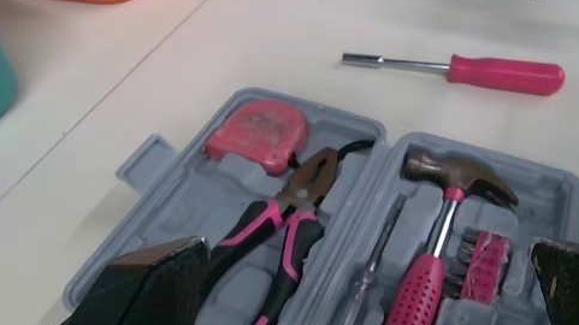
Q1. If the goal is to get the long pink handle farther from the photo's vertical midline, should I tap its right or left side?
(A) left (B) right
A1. A

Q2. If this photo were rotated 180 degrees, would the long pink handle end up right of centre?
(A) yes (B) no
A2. B

